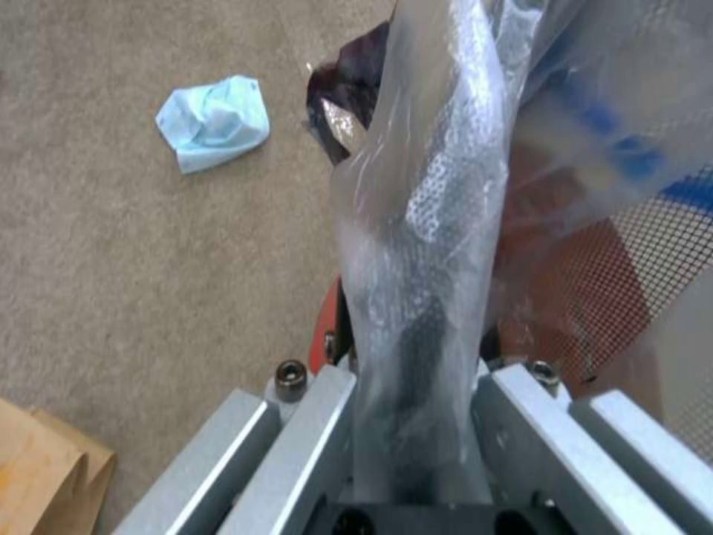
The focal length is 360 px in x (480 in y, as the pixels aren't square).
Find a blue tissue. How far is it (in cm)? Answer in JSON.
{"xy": [213, 123], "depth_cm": 40.5}
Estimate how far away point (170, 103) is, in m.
0.421
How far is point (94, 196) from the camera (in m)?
0.402
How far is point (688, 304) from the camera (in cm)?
16.8
